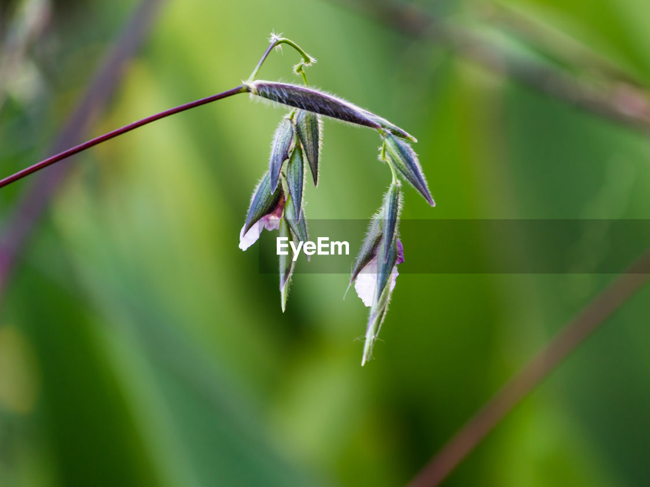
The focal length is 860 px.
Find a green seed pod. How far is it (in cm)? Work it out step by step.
Position in the image: (314, 102)
Endpoints: (252, 83), (381, 125)
Span in pixels = sqrt((381 - 252)**2 + (125 - 83)**2) = 136 px
Physical span ~ 2.4 cm
Depth = focal length * physical span / span in pixels = 860 * 2.4 / 136 = 15.2 cm
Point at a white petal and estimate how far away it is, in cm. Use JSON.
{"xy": [371, 281], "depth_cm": 18.7}
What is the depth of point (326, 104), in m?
0.155
